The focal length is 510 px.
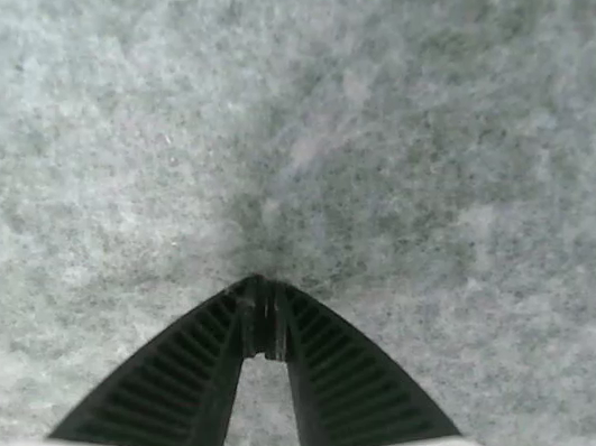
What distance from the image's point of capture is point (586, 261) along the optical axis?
118mm

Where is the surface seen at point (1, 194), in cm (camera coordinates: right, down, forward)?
(-6.7, -0.7, 11.5)

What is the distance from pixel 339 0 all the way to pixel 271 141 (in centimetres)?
3.1

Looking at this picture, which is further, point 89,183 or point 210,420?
point 89,183

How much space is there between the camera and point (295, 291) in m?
0.115

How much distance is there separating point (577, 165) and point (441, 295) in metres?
0.040

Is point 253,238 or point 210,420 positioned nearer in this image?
point 210,420

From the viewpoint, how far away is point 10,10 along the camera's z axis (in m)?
0.100

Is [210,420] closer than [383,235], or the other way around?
[210,420]

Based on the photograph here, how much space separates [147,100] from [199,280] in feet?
0.141

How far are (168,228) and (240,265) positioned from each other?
0.061 ft

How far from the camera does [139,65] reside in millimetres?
104

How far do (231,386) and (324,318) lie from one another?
23 millimetres

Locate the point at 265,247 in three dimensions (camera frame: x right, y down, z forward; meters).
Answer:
(-0.008, 0.006, 0.117)

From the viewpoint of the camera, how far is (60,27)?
3.98 inches

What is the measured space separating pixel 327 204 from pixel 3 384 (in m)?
0.096

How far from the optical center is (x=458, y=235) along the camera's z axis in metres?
0.115

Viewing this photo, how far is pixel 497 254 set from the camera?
0.117 meters

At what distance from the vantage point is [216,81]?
0.345 ft

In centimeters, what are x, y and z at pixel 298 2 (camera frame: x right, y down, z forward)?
(0.0, -4.4, 9.9)

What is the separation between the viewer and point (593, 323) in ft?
0.405
